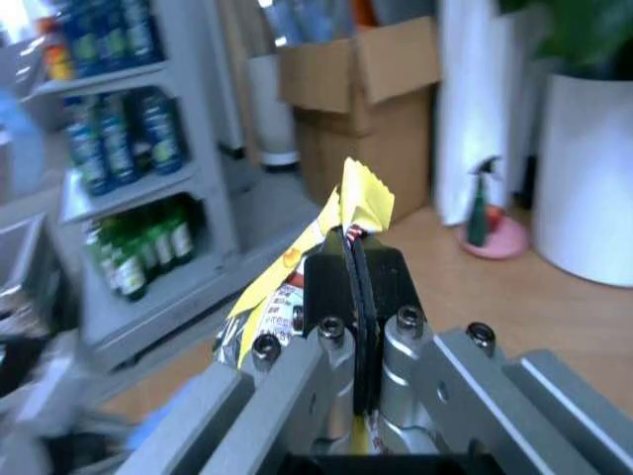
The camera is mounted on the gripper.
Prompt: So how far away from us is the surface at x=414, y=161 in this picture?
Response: 1.25 m

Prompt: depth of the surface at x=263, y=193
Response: 1.68 m

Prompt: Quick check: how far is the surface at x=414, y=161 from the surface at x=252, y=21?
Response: 1.08 m

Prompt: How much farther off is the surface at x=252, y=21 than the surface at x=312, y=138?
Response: 0.35 m

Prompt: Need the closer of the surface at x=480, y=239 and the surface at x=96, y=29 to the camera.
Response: The surface at x=96, y=29

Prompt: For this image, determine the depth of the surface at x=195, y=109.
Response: 0.85 m

